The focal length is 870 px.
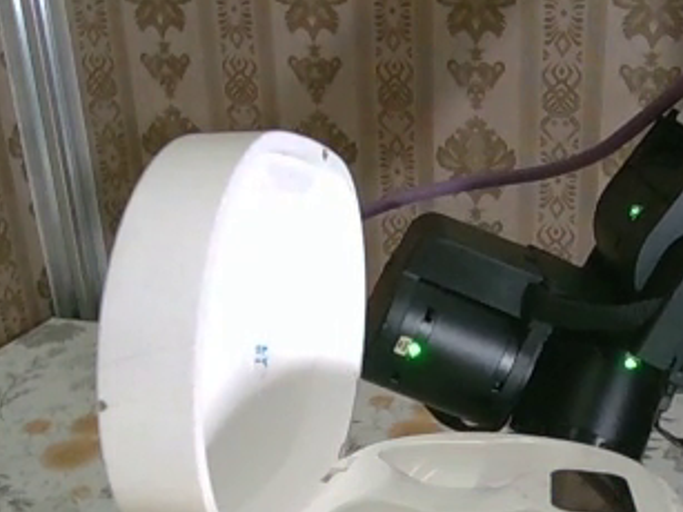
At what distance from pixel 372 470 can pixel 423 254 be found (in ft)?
0.743

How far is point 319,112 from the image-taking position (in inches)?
30.58

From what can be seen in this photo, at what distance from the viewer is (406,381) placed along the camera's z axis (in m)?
0.320

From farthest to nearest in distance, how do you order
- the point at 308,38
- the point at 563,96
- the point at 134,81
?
the point at 134,81 > the point at 308,38 > the point at 563,96

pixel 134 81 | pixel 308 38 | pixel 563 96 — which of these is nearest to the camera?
pixel 563 96

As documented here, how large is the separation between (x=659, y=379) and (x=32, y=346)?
631 mm

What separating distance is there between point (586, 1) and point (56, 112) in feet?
1.601

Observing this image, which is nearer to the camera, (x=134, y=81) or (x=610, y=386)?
(x=610, y=386)

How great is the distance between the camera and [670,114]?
33.1 centimetres

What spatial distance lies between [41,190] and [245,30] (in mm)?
253

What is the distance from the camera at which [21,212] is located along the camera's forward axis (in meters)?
0.857

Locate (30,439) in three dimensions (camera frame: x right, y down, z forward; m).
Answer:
(-0.220, 0.132, 0.650)

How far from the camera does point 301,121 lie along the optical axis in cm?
78.5

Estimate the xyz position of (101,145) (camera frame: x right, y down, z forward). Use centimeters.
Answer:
(-22.1, -10.2, 86.7)

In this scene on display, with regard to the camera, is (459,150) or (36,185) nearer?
(459,150)

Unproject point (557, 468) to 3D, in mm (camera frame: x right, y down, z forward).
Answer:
(23, 23, 91)

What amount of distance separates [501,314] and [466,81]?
436 mm

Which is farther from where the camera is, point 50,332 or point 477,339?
point 50,332

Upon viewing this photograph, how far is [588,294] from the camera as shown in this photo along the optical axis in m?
0.320

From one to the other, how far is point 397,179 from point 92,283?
0.337m

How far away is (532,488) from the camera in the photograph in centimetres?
8.7

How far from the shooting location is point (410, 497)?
8.5 centimetres

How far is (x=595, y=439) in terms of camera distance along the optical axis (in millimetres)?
311
